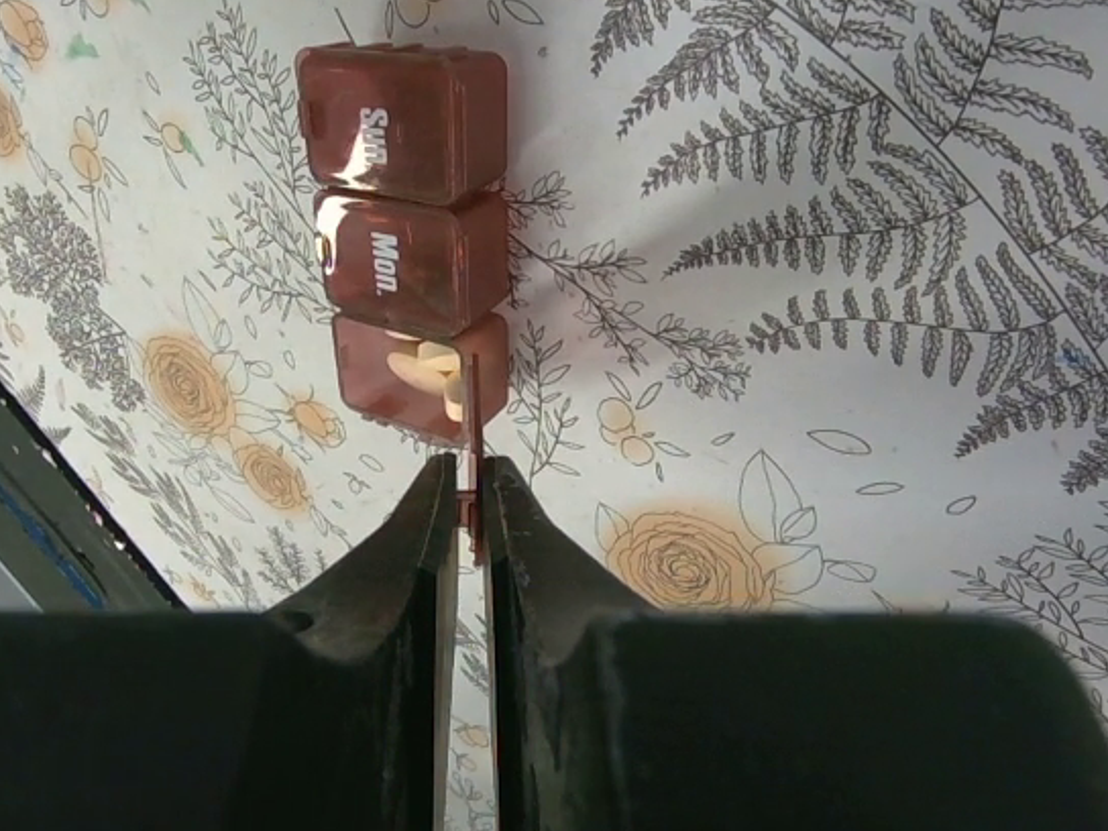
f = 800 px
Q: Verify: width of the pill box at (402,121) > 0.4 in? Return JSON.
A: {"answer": true}
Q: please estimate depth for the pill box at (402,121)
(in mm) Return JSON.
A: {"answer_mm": 151}
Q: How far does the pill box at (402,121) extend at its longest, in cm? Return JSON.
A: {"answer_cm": 4}
